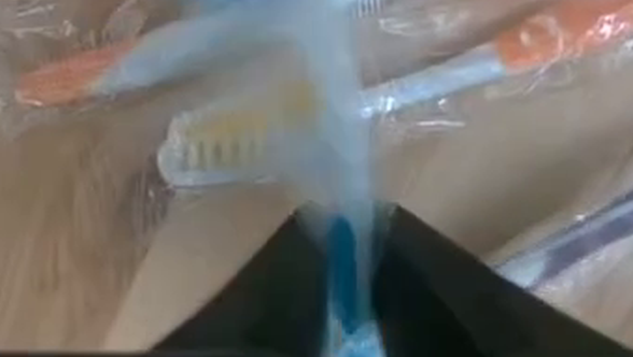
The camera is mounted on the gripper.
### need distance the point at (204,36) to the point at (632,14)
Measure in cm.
They're about 8.3 centimeters apart.

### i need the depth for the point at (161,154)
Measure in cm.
Close to 10.8 centimeters.

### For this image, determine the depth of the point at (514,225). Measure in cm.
Around 13.4 centimeters.

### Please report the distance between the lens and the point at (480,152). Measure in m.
The point at (480,152) sits about 0.126 meters away.

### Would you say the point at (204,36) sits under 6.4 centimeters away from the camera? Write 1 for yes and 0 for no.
0

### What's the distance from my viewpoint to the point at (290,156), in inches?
Roughly 4.3 inches.

